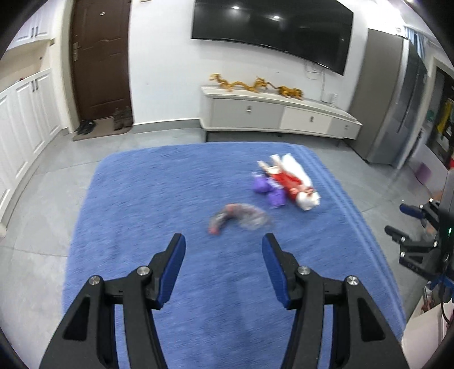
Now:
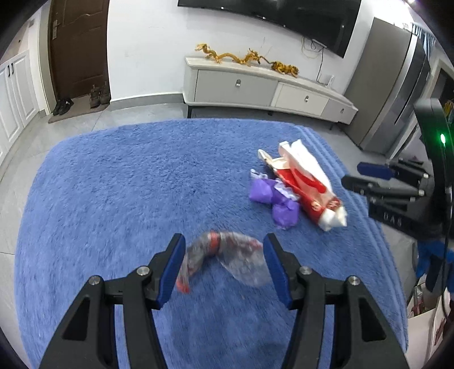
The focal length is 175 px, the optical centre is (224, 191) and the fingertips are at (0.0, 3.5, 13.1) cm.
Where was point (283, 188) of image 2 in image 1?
[273, 182]
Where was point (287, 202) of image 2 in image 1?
[276, 190]
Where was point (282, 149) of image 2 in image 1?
[274, 159]
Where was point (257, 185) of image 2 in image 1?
[257, 181]
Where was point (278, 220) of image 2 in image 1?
[271, 202]
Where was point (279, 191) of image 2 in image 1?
[270, 183]
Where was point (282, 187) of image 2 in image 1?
[272, 181]
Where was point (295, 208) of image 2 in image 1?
[281, 194]
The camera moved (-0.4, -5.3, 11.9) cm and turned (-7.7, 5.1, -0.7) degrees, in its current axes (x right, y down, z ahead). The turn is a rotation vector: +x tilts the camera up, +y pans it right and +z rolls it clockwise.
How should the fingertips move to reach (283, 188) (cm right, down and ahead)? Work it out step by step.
In image 1: (273, 182)
Lens distortion: small
With the camera's turn undone = (273, 182) rotated by (7.7, -5.1, 0.7) degrees = (257, 159)
Shift in y = 159 - 188 = -29 px
Pixels from centre = 159 - 191 = -32 px
Depth = (focal length * move down - pixels from centre * move ahead) / shift = (175 * (-5.3) - (-32) * 11.9) / (-29) = (-927.5 - (-380.8)) / (-29) = -546.7 / (-29) = 18.9 cm
Right of the camera: about 6.7 cm
Down from the camera: about -0.4 cm
Offset = (right, down, depth) - fingertips = (6.7, -0.4, 18.9) - (0.0, 3.5, 13.1) = (6.7, -3.9, 5.8) cm
Would closing now pinch that exact spot? no
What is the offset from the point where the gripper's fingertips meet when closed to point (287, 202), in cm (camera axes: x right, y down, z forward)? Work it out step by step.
In image 1: (276, 190)
Lens distortion: small
With the camera's turn undone = (276, 190) rotated by (7.7, -5.1, 0.7) degrees = (260, 167)
Shift in y = 167 - 202 = -35 px
Pixels from centre = 167 - 191 = -24 px
Depth = (focal length * move down - pixels from centre * move ahead) / shift = (175 * (-5.3) - (-24) * 11.9) / (-35) = (-927.5 - (-285.6)) / (-35) = -641.9 / (-35) = 18.3 cm
Right of the camera: about 7.0 cm
Down from the camera: about 1.2 cm
Offset = (right, down, depth) - fingertips = (7.0, 1.2, 18.3) - (0.0, 3.5, 13.1) = (7.0, -2.3, 5.2) cm
Would closing now pinch that exact spot? no
